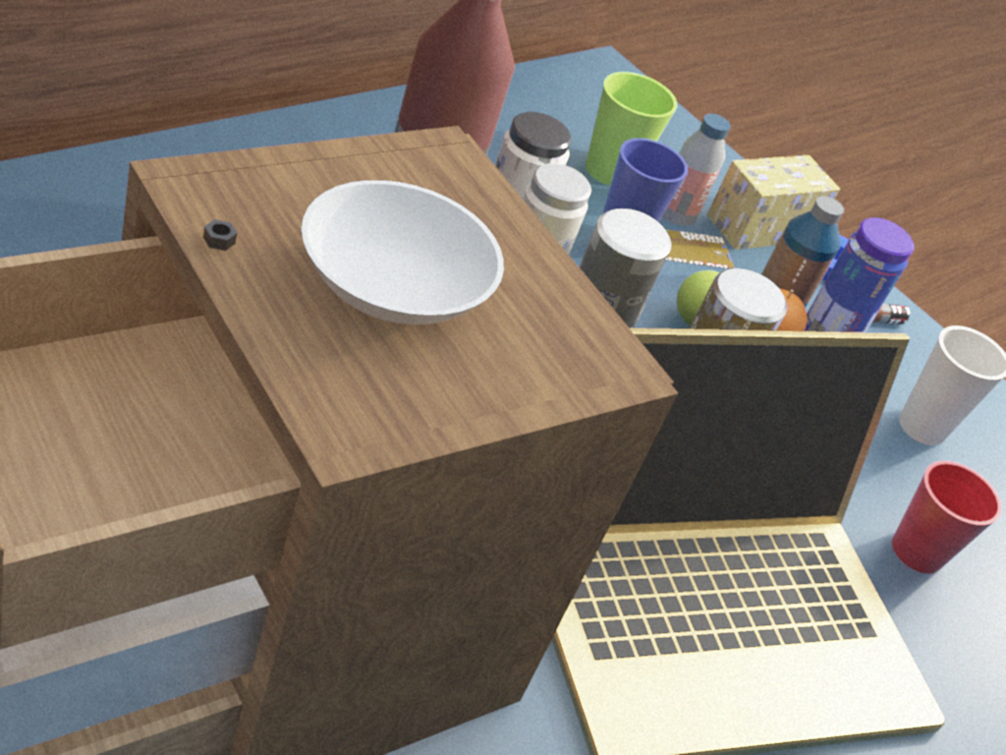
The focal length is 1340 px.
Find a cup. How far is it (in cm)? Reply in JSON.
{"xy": [952, 384], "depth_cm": 128.5}
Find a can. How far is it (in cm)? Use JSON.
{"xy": [626, 260], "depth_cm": 125.5}
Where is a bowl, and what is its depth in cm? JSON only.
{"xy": [401, 252], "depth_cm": 79.5}
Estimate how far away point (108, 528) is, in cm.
64.6
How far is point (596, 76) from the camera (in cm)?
169.6
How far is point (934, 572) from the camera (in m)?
1.215
